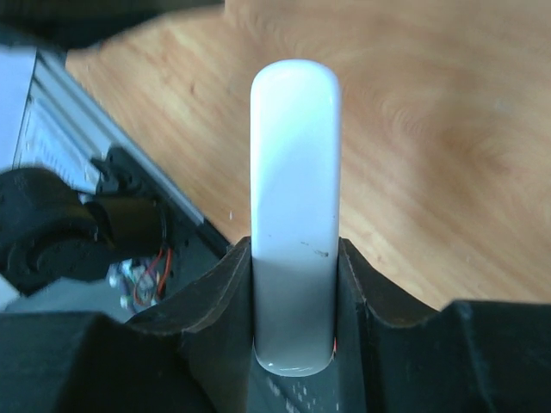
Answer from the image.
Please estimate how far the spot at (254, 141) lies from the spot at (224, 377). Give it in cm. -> About 6.4 cm apart.
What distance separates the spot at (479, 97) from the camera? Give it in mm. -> Looks like 205 mm.
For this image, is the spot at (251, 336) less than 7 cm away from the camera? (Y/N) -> N
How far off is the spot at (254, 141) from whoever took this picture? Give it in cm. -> 11.1 cm or so.
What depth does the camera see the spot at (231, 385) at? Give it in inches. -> Roughly 3.8 in from the viewpoint.
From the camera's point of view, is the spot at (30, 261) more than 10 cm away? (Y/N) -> Y
